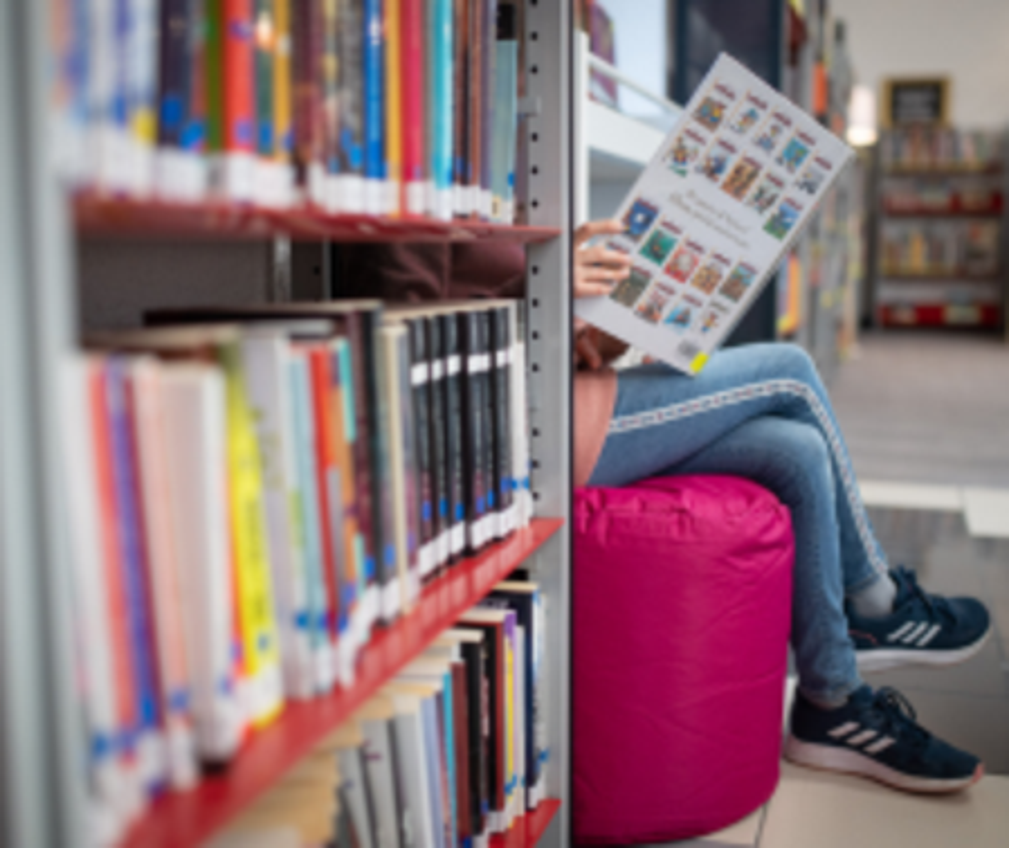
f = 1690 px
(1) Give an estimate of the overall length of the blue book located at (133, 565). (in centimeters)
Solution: 22.6 cm.
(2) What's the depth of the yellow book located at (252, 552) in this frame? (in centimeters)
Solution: That's 98.8 cm.
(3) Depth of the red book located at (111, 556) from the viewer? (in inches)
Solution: 34.2 in or so.
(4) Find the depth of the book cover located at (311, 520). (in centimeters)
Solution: Its depth is about 105.1 cm.
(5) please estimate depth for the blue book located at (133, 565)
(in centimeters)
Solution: Its depth is about 88.3 cm.
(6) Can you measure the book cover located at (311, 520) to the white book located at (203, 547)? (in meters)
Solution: About 0.142 m apart.
